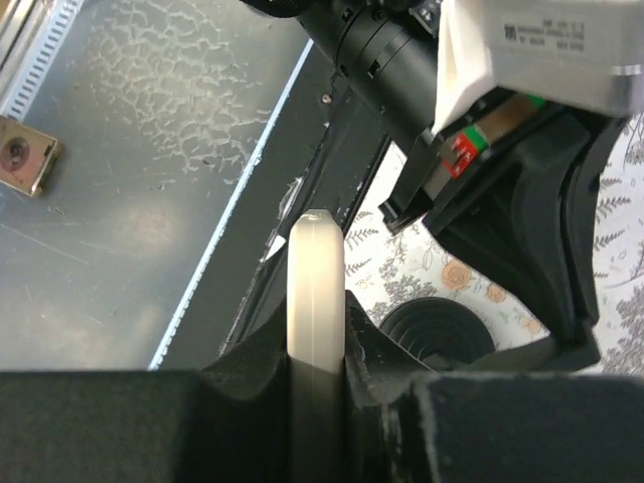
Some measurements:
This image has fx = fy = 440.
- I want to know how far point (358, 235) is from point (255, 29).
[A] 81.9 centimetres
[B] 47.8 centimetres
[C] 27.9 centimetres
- [C] 27.9 centimetres
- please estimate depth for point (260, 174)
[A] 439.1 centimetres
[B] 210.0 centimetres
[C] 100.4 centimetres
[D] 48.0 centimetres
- [D] 48.0 centimetres
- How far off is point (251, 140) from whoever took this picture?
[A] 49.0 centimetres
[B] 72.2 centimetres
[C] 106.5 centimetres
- [A] 49.0 centimetres
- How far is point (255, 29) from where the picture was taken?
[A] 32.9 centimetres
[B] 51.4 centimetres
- [B] 51.4 centimetres
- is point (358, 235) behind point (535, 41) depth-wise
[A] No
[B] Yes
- [B] Yes
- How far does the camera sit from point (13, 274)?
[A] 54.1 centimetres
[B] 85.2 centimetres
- [A] 54.1 centimetres
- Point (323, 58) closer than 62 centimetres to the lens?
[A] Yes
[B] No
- [A] Yes
